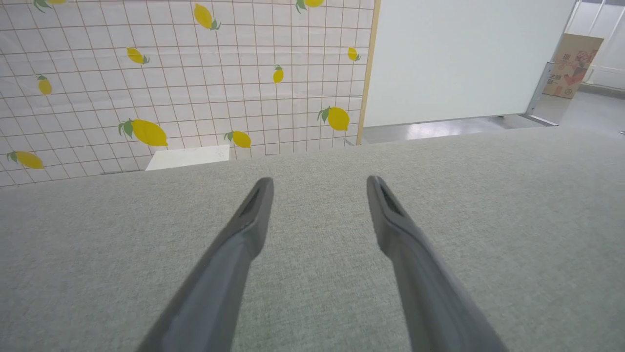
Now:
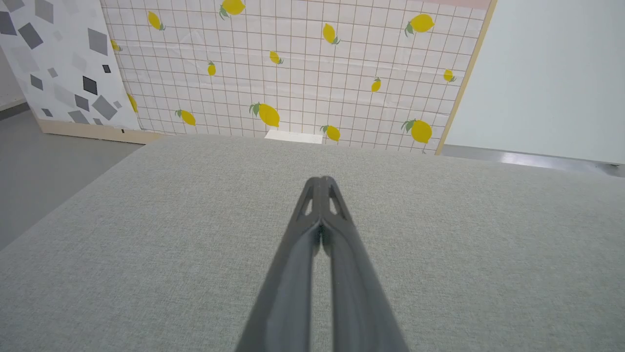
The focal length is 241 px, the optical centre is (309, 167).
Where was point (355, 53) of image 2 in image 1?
[244, 38]
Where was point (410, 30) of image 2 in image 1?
[301, 5]
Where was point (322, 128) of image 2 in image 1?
[226, 136]
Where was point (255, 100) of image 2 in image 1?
[123, 117]
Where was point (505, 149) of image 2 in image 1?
[416, 121]
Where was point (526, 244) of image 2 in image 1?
[539, 263]
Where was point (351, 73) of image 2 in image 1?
[245, 64]
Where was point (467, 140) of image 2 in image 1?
[381, 119]
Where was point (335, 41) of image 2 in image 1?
[214, 25]
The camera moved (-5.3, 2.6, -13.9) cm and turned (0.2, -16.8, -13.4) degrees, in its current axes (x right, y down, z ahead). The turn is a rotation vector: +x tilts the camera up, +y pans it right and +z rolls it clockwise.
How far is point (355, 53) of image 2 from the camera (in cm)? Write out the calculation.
Match in image 1: (244, 38)
Lens distortion: small
Without the rotation = (244, 38) rotated by (-0.2, 16.8, 13.4) degrees = (346, 38)
Disparity in y = 38 − 53 = -15 px
Pixels from centre = 38 − 167 = -129 px
Depth = (focal length × move down − pixels from centre × move ahead) ÷ disparity = (241 × 2.6 − (-129) × (-13.9)) ÷ (-15) = (626.6 − 1793.1) ÷ (-15) = -1166.5 ÷ (-15) = 77.8 cm
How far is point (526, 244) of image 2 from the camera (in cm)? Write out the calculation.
Match in image 1: (539, 263)
Lens distortion: too large to triangulate
Estimated depth ≈ 25.0 cm
